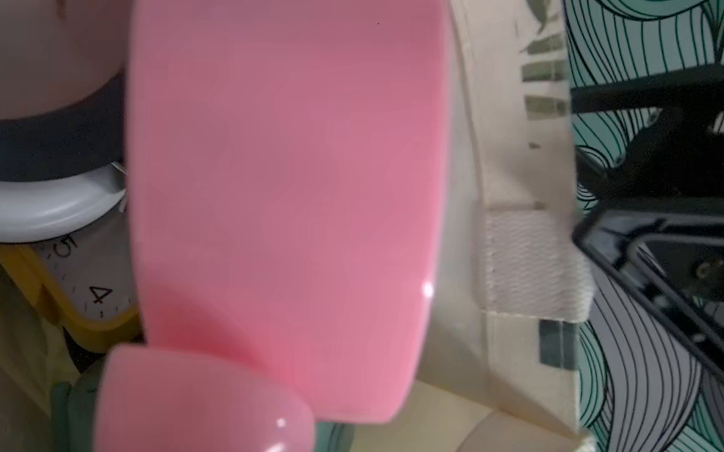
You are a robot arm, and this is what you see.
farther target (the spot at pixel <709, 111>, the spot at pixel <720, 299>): the spot at pixel <709, 111>
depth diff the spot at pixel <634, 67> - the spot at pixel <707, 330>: 0.552 m
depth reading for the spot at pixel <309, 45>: 0.059 m
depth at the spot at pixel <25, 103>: 0.093 m
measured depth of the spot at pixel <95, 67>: 0.100 m
